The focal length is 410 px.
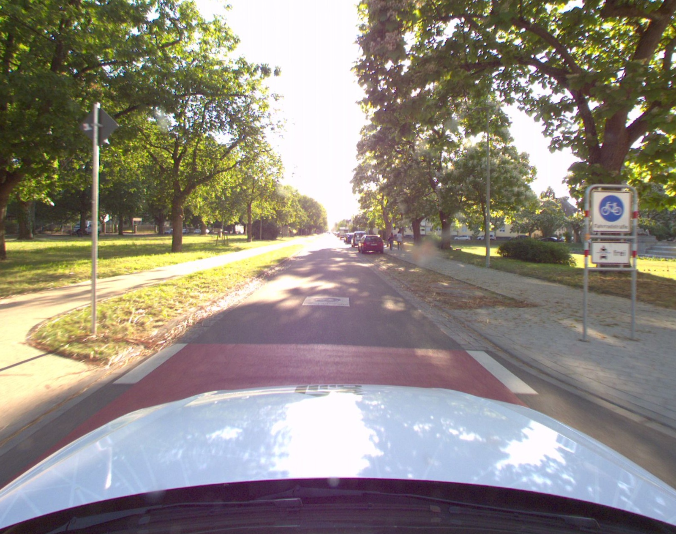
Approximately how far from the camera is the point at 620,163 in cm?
1226

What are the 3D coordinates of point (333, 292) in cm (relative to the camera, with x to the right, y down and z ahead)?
(-15, 60, 1047)

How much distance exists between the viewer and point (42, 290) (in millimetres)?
8614

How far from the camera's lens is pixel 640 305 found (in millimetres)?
8899

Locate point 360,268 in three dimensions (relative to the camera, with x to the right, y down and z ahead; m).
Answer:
(0.97, 0.00, 18.92)

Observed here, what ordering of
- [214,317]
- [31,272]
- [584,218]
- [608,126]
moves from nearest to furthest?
[584,218] < [214,317] < [31,272] < [608,126]

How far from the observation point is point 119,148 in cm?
1624

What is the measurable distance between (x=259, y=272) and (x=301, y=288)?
13.5ft

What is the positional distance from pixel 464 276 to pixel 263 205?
1296 inches

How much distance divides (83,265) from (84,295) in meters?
6.04

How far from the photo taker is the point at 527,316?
25.4 feet

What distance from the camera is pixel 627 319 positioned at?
24.8 ft

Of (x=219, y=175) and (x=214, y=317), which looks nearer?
(x=214, y=317)

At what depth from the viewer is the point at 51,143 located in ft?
39.1

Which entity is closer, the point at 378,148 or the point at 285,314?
the point at 285,314

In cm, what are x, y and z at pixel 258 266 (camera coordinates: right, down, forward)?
(-335, -4, 1704)

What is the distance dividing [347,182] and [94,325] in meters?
56.7

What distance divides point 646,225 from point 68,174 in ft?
253

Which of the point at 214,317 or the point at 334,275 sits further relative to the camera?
the point at 334,275

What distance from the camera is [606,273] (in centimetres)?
1283

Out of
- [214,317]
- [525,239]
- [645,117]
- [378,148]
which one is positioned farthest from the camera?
[378,148]

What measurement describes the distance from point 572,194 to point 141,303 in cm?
1346

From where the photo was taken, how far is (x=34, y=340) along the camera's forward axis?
17.0 ft
